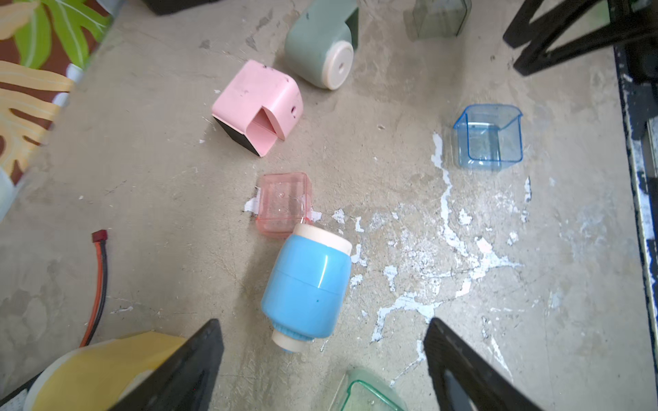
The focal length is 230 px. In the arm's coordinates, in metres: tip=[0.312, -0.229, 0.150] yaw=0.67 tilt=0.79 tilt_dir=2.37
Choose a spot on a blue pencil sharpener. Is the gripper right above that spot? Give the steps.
Blue pencil sharpener: pixel (305, 288)
Going straight down, the gripper lands at: (340, 311)
Gap right in the image ≈ -0.021 m
Gap up in the image ≈ 0.014 m
Image right, in the arm's axes = (cos(yaw), sin(yaw)) = (cos(0.67), sin(0.67)) = (0.784, 0.621)
Image up, in the arm's axes = (-sin(yaw), cos(yaw)) = (-0.621, 0.784)
Move = gap right × image right + gap up × image up = -0.021 × (0.784, 0.621) + 0.014 × (-0.621, 0.784) = (-0.025, -0.002) m
Goal = tip + move = (0.312, -0.229) + (-0.025, -0.002) = (0.287, -0.231) m
Distance to move = √((-0.025)² + (-0.002)²) = 0.025 m
Lined up (within 0.02 m)? 0.025 ≥ 0.02, so no
